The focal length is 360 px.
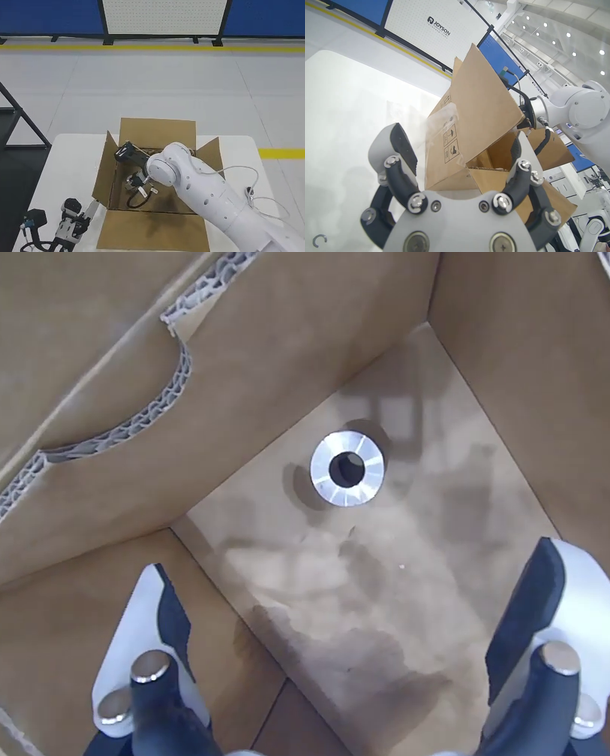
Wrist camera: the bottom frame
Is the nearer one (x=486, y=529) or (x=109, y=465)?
(x=109, y=465)

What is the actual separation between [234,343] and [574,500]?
16.5 cm

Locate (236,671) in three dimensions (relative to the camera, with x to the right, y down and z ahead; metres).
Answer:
(-0.048, 0.114, 0.247)

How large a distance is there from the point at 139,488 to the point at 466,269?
16.3 centimetres

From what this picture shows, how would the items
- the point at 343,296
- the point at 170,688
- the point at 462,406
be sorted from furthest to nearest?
1. the point at 462,406
2. the point at 343,296
3. the point at 170,688

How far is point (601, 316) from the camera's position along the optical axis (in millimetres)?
78

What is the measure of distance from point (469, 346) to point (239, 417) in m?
0.117

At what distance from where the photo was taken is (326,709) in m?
0.277

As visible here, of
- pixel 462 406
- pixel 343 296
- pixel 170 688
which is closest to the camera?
pixel 170 688

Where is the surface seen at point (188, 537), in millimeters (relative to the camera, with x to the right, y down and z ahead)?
(-86, 28, 279)

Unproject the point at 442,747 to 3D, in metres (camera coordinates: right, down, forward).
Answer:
(0.104, 0.194, 0.262)

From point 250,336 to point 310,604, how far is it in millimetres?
196

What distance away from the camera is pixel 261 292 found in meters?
0.101

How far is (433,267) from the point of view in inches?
5.86

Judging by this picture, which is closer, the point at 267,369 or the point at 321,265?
the point at 321,265

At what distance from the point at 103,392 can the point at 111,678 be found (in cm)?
7.5

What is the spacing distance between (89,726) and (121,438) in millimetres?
128

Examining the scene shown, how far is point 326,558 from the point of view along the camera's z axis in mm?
259

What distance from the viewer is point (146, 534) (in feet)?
0.847

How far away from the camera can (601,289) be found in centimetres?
7.4

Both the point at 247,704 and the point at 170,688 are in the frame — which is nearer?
the point at 170,688

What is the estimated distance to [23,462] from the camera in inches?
4.60

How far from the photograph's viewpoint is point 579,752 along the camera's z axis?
0.068 meters
